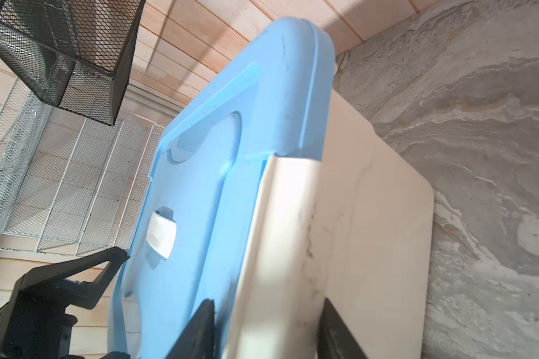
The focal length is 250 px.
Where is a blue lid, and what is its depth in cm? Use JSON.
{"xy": [258, 114], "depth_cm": 10.5}
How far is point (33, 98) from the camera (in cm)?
49.4
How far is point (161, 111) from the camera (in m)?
0.719
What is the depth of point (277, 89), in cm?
9.6
